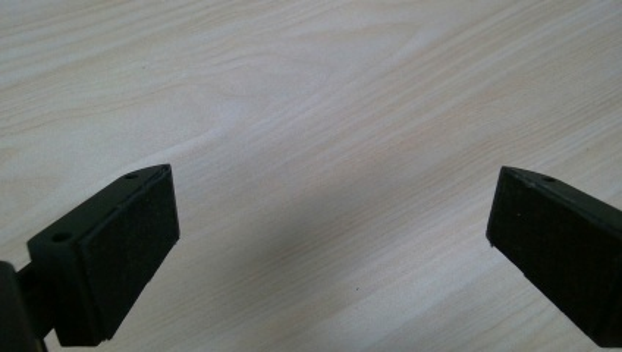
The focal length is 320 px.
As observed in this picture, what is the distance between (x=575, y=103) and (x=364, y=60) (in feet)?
0.41

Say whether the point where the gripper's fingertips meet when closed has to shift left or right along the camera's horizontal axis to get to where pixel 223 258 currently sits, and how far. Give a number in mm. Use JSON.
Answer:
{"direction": "left", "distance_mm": 50}

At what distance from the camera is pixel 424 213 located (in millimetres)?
158

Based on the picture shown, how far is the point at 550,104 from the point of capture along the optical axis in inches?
7.00

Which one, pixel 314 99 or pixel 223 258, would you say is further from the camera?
pixel 314 99

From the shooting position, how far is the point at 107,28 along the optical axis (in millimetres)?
163

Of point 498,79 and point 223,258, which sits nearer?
point 223,258

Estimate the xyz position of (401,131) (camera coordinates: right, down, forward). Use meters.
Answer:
(0.048, -0.023, 0.166)

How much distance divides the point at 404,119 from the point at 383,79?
2.4 centimetres

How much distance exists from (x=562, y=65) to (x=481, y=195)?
98mm

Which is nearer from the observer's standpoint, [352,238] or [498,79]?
[352,238]

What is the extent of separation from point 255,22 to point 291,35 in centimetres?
2.0

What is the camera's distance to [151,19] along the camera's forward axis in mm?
166

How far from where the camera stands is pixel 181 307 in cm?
13.9

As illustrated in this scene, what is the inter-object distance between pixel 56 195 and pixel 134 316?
6.6 centimetres

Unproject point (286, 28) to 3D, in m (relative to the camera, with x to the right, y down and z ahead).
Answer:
(-0.012, -0.080, 0.172)

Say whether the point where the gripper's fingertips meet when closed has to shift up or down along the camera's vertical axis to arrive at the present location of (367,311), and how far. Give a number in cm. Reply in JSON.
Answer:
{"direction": "down", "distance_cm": 5.6}

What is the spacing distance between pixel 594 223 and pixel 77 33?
8.55 inches

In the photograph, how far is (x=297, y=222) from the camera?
0.15m

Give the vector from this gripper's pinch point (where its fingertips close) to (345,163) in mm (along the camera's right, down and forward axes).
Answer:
(7, -13, 47)

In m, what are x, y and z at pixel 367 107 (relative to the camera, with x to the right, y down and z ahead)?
(0.030, -0.035, 0.167)

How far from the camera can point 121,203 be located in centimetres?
7.0

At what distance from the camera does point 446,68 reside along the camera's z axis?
176 millimetres

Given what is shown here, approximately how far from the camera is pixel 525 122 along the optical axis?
0.17 metres

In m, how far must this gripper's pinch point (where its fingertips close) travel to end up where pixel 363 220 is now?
0.05
